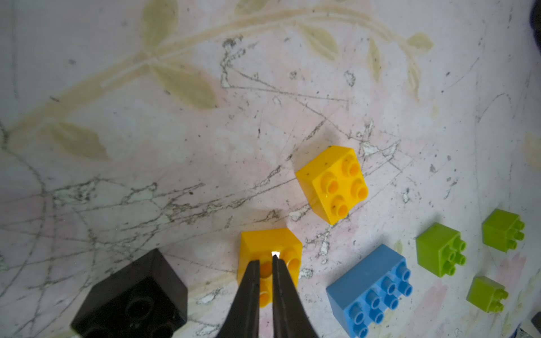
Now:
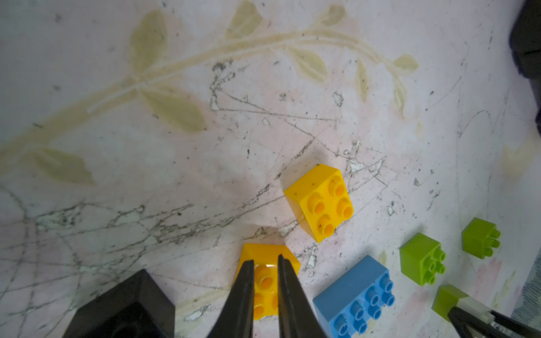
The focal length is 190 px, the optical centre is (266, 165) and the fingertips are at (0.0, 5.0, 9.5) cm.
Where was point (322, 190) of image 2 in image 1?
[335, 170]
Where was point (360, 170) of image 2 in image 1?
[373, 153]
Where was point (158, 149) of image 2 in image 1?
[170, 125]
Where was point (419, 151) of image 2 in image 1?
[435, 135]
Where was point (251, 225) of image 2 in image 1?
[263, 207]
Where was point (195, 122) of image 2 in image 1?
[206, 99]
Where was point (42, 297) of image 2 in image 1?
[59, 272]
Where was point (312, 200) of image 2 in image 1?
[325, 180]
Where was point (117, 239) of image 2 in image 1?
[131, 216]
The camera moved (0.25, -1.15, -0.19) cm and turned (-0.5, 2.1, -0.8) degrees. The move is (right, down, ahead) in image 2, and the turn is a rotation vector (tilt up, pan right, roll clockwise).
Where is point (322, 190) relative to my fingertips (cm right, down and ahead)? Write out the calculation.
In image 1: (335, 170)
Lens distortion: small
Corrected for the turn = (335, 170) rotated by (0.5, -2.1, 0.8) degrees = (327, 169)
Shift in y = 169 - 190 = -21 px
Pixels from centre = 169 - 165 = 4 px
Depth = (focal length · move down - pixels from centre · move ahead) / shift = (190 · (-1.15) - 4 · (-0.19)) / (-21) = (-218.5 - (-0.76)) / (-21) = -217.74 / (-21) = 10.4 cm
Right of the camera = (x - centre x) · depth / focal length = (322 - 266) · 10.4 / 190 = 3.1 cm
Down from the camera = (y - centre y) · depth / focal length = (190 - 165) · 10.4 / 190 = 1.4 cm
Offset = (right, down, depth) - fingertips = (3.1, 1.4, 10.4) - (0.0, 5.0, 9.5) = (3.1, -3.6, 0.9) cm
Between the fingers? no
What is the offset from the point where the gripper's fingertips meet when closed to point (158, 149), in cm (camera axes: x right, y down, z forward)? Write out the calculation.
In image 1: (170, 125)
Lens distortion: small, but non-square pixels can throw off triangulation
Estimated depth ≈ 8.9 cm
Right of the camera = (x - centre x) · depth / focal length = (158 - 266) · 8.9 / 190 = -5.1 cm
Down from the camera = (y - centre y) · depth / focal length = (149 - 165) · 8.9 / 190 = -0.7 cm
Offset = (right, down, depth) - fingertips = (-5.1, -0.7, 8.9) - (0.0, 5.0, 9.5) = (-5.1, -5.7, -0.6) cm
Between the fingers? no
